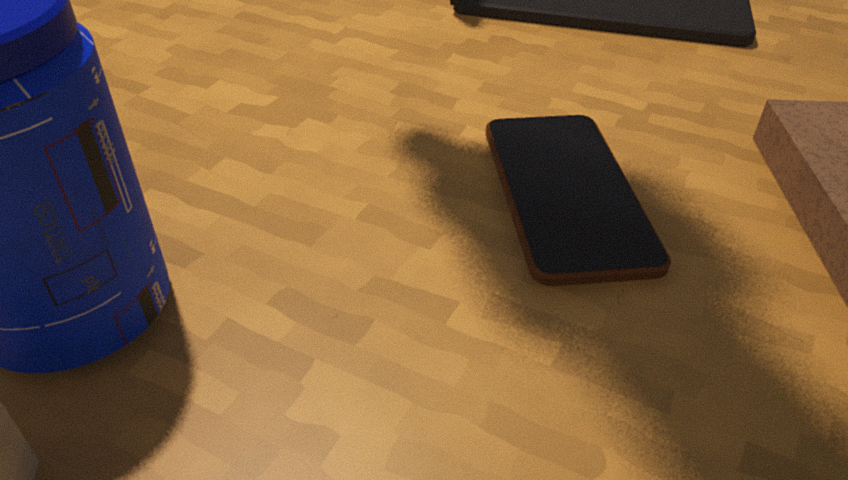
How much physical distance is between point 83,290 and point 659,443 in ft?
0.781

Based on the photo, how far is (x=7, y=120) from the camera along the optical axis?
22.7cm

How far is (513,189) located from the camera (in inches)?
15.43

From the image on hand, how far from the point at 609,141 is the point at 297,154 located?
0.197 meters

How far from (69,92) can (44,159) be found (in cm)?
2.5

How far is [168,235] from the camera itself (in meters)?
0.373

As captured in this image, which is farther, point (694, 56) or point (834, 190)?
point (694, 56)

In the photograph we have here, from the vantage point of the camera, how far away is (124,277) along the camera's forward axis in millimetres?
292

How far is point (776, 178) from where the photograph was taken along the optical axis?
1.356 ft

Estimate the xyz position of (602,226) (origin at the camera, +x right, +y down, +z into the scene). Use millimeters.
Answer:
(94, -7, 368)

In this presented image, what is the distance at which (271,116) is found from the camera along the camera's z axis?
1.525 ft

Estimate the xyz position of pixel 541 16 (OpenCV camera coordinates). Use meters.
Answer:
(0.096, -0.183, 0.573)

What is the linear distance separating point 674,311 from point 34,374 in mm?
291

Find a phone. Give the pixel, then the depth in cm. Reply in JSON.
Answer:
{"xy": [572, 203], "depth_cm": 38.3}

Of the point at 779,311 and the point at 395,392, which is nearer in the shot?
the point at 395,392

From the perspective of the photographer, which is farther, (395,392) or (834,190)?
(834,190)

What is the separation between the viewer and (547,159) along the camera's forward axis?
1.361 feet

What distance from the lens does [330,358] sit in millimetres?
310
